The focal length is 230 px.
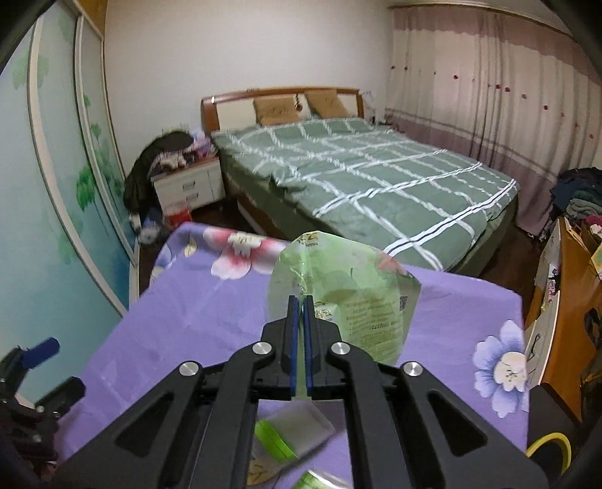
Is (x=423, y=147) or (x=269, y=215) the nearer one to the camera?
(x=269, y=215)

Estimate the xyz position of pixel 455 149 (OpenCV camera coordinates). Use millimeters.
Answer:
(1922, -1178, 2167)

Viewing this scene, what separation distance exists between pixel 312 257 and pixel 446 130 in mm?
3083

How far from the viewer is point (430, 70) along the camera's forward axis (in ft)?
6.311

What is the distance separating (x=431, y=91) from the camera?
2.079 m

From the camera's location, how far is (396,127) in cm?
277.5

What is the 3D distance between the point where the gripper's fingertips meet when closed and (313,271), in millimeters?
24

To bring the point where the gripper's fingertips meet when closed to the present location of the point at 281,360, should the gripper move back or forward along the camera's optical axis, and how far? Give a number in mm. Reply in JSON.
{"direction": "back", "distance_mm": 53}

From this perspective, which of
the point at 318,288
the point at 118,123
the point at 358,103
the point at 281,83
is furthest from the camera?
the point at 358,103

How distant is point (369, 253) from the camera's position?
0.153 meters

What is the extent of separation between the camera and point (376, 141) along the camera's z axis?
177.5 cm

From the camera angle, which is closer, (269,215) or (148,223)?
(269,215)

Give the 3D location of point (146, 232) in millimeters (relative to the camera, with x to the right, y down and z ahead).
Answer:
(-1282, -114, 1639)

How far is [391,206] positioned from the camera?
84.6 centimetres

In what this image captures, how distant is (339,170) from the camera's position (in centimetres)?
119.4

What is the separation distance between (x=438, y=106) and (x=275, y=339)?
322.1 centimetres

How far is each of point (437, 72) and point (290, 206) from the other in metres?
2.791

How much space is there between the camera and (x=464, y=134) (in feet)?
6.523

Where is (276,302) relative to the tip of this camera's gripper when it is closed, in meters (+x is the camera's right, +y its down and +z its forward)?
(-0.016, 0.001, 0.021)

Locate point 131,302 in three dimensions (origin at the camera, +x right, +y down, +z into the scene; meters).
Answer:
(-1.029, 0.351, 1.124)

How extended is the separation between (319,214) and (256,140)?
119.7 centimetres

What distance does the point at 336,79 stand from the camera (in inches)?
87.55

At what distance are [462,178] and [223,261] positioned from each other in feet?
4.727

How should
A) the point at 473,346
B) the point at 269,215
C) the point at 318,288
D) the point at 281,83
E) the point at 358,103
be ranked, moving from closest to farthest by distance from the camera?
the point at 318,288 → the point at 473,346 → the point at 269,215 → the point at 281,83 → the point at 358,103

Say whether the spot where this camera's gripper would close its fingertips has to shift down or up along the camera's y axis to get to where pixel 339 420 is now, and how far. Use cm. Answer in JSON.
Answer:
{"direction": "down", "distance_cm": 13.9}

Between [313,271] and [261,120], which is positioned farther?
[261,120]

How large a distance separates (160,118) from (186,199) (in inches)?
33.66
